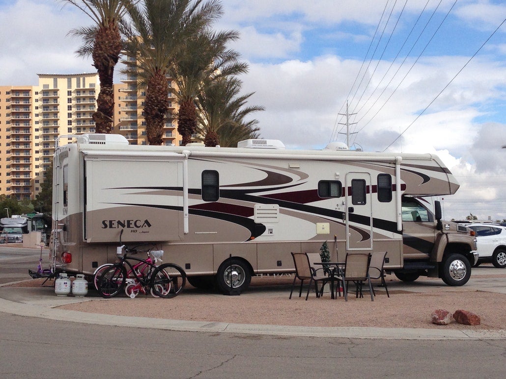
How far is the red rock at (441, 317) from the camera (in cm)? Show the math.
Opposite edges: (431, 317), (453, 318)
Actual size ≈ 35.4 cm
Apparent size = √((453 - 431)² + (318 - 317)²) = 22 px
Focal length ≈ 620 px
Distance = focal length · actual size / apparent size = 620 · 35.4 / 22 = 997.6 cm
